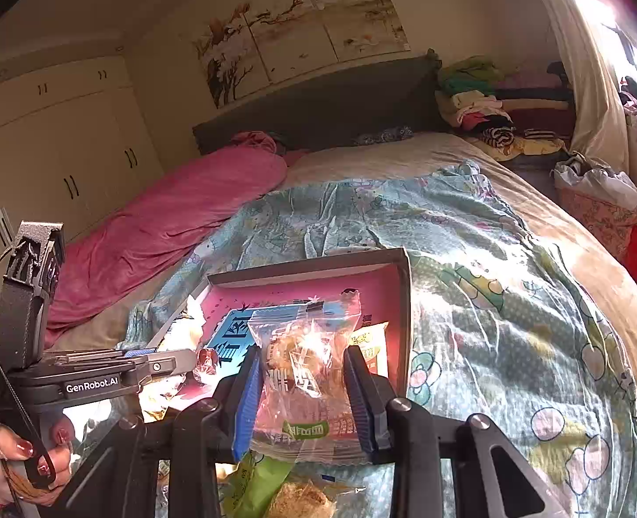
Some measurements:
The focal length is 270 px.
Could you estimate how far the pink blanket at pixel <168, 213> is from the camera? A rough figure will do. Use a full sentence.
Answer: The depth of the pink blanket at pixel <168, 213> is 72 cm.
Give the depth of the green pastry packet at pixel <261, 488> relative to the camera. A rough figure will do. Use a full sentence.
Answer: The distance from the camera to the green pastry packet at pixel <261, 488> is 13 cm.
From where the camera is, is the surface at <387, 431> the more distant one compared to the surface at <269, 348>? (Y/N)
Answer: N
In this picture, how far from the camera is the surface at <308, 501>? A rough figure will do. Use a full sentence.
Answer: Relative to the camera, the surface at <308, 501> sits at a depth of 11 cm.
Between the green pastry packet at pixel <261, 488> and the pink blanket at pixel <168, 213>, how far is it? A rough figure will do. Use a full sentence.
Answer: Measured point to point, the pink blanket at pixel <168, 213> and the green pastry packet at pixel <261, 488> are 78 cm apart.
What is the distance between the camera and the surface at <300, 250>? A rough figure will do. Use a full sentence.
Answer: The surface at <300, 250> is at a depth of 46 cm.
